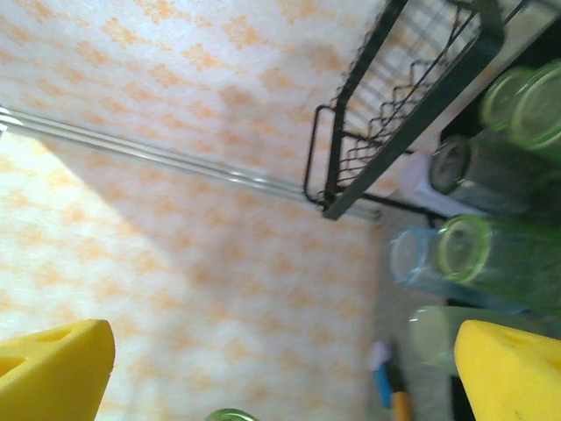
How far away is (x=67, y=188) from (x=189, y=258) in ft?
1.072

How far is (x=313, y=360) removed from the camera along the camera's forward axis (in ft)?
2.582

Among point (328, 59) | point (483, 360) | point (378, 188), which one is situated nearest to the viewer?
point (483, 360)

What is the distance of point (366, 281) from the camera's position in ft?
2.873

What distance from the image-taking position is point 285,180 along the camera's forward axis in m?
0.877

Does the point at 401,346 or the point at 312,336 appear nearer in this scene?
the point at 401,346

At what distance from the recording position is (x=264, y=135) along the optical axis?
2.310ft

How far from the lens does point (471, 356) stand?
8.7 centimetres

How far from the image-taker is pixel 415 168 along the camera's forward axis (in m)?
0.415

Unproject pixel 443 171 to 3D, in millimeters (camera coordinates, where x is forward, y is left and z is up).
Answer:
(341, -160, 36)

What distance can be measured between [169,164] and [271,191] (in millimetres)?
260

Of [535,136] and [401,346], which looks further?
[401,346]

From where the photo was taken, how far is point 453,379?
464 millimetres

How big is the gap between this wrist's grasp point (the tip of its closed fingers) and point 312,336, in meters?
0.761

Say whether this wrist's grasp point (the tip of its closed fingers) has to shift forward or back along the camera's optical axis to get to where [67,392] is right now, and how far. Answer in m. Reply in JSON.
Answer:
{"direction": "back", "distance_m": 0.019}

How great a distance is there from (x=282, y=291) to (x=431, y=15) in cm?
62.6

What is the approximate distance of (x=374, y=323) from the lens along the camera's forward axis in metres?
0.746

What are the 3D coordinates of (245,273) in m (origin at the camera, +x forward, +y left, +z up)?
(0.816, 0.091, -0.156)

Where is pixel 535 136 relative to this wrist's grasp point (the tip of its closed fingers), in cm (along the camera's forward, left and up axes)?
(15.2, -18.1, 8.7)

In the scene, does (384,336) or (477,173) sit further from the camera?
(384,336)

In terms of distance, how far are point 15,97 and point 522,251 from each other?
943 mm

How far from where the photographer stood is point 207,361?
738mm

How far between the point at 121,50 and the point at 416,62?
0.457m

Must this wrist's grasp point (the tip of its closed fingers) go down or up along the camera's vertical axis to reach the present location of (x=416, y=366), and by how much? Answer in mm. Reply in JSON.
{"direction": "down", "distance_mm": 228}

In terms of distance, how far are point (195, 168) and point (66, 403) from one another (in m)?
0.803

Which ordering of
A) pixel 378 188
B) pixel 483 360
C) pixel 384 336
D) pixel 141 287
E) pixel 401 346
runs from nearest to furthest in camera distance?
pixel 483 360
pixel 401 346
pixel 384 336
pixel 141 287
pixel 378 188

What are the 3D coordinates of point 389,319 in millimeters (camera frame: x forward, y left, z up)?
(688, -213, -226)
